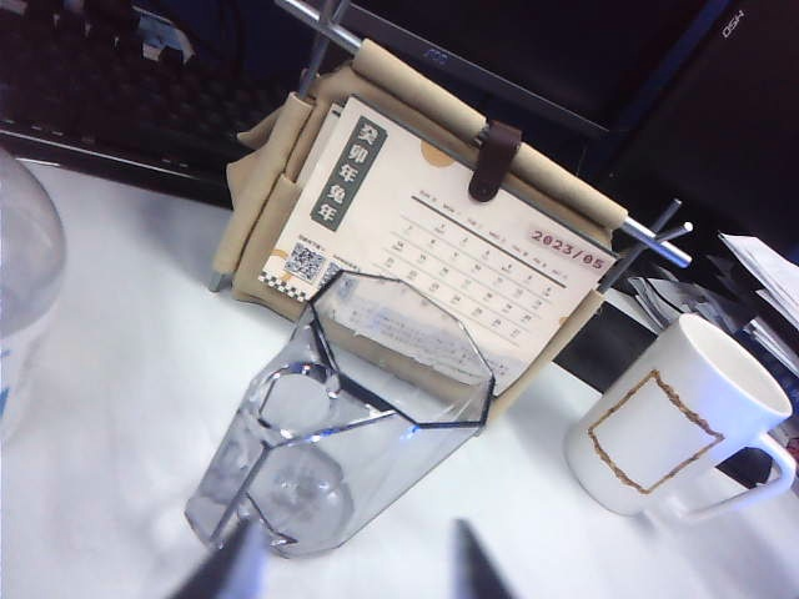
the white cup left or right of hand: right
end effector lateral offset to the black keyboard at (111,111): 183 mm to the left
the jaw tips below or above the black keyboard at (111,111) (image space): below
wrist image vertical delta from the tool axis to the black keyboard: 9 mm up
